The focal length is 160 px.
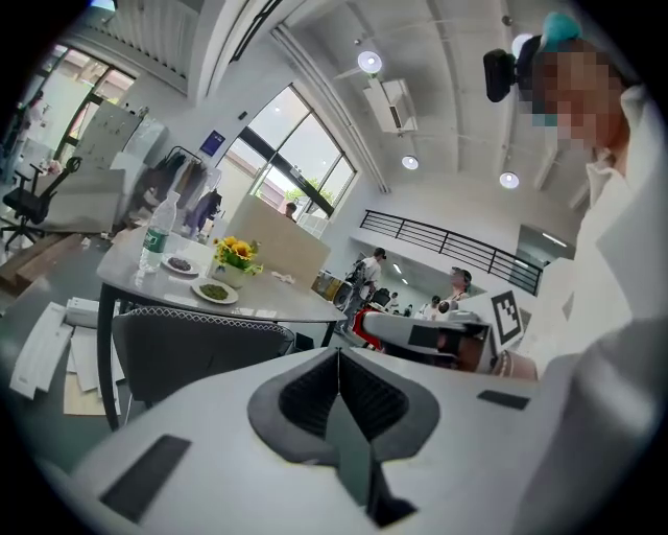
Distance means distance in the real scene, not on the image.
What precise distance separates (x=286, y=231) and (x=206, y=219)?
2.256 m

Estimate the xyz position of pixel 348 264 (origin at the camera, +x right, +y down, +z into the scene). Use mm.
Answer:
(458, -120, 6139)

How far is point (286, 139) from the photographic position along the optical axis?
3090 mm

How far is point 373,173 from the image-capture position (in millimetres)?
5040

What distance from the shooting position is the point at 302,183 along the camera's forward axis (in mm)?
3906

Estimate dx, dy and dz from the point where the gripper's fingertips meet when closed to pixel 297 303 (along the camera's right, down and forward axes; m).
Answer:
(-0.207, 0.132, 0.682)

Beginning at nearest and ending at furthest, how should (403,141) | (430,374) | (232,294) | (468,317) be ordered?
1. (430,374)
2. (468,317)
3. (232,294)
4. (403,141)

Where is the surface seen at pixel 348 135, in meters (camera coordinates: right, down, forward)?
(0.341, -3.885, 3.795)

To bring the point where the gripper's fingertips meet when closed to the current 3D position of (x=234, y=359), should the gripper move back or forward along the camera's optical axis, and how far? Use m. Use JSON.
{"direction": "forward", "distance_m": 0.167}

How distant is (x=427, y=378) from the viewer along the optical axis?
0.195 feet

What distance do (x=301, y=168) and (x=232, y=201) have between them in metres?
1.932

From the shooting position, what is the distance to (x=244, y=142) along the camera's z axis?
2.589 metres

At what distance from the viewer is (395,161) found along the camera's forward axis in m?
4.963

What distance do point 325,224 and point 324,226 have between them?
6.0 centimetres

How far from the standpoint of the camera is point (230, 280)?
1.726ft

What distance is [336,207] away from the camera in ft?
16.308

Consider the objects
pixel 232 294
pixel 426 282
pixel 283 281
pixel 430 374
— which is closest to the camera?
pixel 430 374

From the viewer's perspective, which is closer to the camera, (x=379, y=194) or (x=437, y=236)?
(x=437, y=236)

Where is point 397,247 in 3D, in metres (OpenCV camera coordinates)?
(1.927, -0.662, 4.785)

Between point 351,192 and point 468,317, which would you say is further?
point 351,192

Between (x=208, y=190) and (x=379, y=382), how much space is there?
11.032 feet

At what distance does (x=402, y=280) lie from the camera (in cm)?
579.7

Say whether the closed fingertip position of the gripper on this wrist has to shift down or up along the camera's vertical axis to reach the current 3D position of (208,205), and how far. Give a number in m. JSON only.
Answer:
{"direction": "up", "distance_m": 1.143}

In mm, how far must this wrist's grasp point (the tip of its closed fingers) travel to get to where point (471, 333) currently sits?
121

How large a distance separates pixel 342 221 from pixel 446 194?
11.736 feet

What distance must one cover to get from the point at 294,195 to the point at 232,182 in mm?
1647

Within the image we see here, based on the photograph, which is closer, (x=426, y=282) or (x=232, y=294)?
(x=232, y=294)
